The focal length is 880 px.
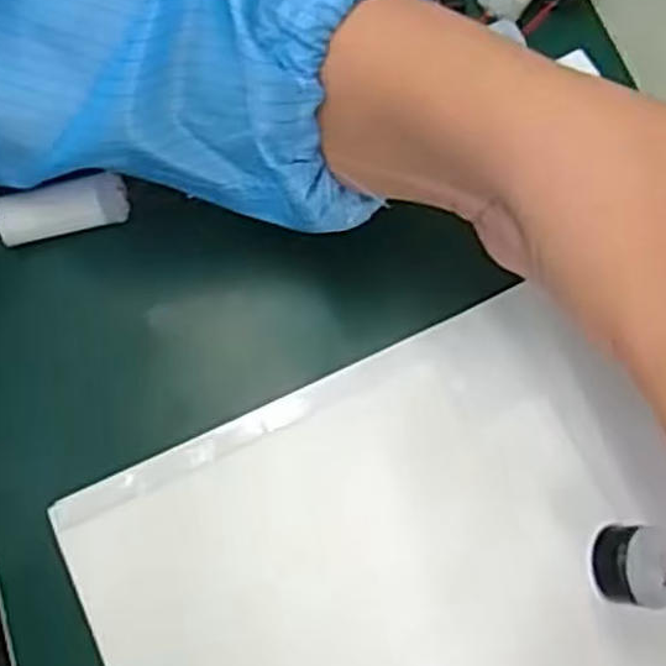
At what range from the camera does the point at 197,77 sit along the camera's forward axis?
0.26m

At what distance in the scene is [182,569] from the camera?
12.63 inches

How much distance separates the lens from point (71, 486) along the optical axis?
0.33 metres

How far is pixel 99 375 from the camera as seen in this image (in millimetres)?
337

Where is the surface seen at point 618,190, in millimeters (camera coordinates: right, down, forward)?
(67, -34, 207)

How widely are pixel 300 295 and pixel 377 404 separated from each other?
0.168 feet

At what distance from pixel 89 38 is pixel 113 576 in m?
0.18

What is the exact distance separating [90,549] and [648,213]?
0.728ft

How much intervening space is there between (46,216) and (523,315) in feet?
0.61

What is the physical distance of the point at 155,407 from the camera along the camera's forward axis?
1.089 ft

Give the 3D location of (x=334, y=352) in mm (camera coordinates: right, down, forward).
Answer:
(1, 7, 334)

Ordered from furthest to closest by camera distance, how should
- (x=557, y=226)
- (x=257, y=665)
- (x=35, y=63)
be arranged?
(x=257, y=665)
(x=35, y=63)
(x=557, y=226)

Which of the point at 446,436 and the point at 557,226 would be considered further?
the point at 446,436

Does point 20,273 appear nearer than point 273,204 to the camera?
No

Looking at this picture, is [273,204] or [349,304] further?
[349,304]

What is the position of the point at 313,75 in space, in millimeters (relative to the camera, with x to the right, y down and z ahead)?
(-5, -71, 240)

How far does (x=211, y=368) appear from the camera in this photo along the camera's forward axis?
334 mm

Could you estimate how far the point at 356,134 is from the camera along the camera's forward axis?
0.25 metres

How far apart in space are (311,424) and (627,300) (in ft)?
0.49

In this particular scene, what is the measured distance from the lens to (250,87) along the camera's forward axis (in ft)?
0.76

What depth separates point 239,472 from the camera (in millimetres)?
328

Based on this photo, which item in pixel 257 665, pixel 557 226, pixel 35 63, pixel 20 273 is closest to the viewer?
pixel 557 226

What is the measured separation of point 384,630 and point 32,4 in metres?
0.24
